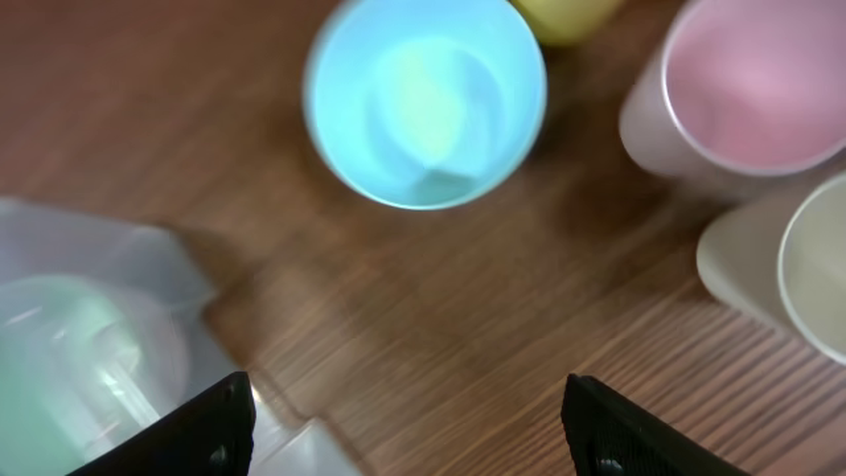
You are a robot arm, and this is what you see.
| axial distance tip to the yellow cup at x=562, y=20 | 0.187 m |
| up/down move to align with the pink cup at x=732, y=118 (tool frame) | 0.034 m up |
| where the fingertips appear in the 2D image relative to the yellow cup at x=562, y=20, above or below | below |
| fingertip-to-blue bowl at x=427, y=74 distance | 0.212 m |
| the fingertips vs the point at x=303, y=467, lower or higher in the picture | higher |
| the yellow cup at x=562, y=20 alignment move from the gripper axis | 0.076 m to the right; 0.082 m up |
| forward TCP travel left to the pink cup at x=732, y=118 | 0.166 m |
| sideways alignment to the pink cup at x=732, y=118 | 0.169 m to the right |
